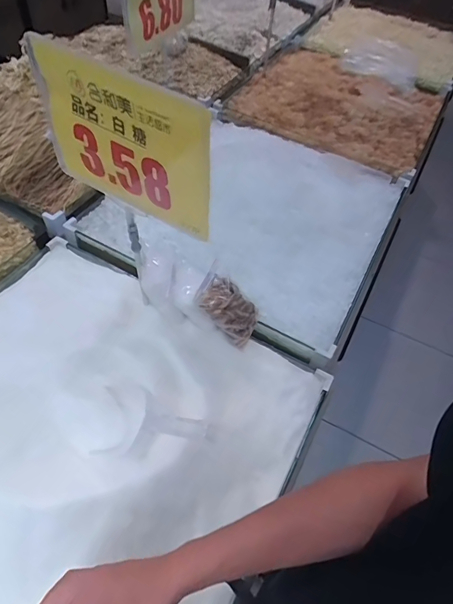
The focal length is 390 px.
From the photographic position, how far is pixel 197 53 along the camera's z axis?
5.079ft

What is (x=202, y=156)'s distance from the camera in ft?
1.60

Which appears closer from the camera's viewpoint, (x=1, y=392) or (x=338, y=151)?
(x=1, y=392)

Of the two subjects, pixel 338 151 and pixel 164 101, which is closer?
pixel 164 101

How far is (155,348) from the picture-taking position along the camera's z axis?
0.80 meters

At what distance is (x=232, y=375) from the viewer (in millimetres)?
830

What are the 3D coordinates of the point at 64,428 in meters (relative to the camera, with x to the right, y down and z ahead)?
(-0.274, 0.213, 0.663)

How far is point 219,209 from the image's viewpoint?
0.96 metres

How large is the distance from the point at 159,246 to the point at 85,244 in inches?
7.75

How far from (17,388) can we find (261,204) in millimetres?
676

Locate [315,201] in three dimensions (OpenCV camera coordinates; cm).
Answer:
(24.2, -27.3, 106.9)

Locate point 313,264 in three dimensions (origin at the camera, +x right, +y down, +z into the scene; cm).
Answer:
(21.7, -9.4, 97.5)

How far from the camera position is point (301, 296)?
0.94 m

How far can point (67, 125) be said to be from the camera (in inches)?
23.50

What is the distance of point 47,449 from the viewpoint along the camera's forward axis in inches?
25.08

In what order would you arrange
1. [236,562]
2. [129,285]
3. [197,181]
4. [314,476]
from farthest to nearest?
[314,476], [129,285], [197,181], [236,562]

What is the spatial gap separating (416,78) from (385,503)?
6.427 ft

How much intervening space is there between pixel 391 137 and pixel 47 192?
123.5 centimetres

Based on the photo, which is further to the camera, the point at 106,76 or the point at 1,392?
the point at 1,392

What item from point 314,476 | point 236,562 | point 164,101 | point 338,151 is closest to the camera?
point 236,562

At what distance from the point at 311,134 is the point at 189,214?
0.99 meters

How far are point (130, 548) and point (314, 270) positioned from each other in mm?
689

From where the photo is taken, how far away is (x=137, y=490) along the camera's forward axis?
63.2 cm
